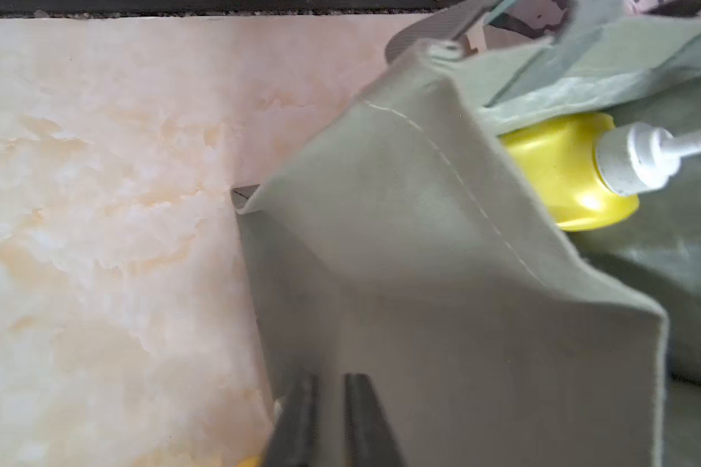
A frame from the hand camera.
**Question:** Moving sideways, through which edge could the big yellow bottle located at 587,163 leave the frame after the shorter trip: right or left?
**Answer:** right

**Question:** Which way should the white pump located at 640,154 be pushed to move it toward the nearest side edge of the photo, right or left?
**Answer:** right

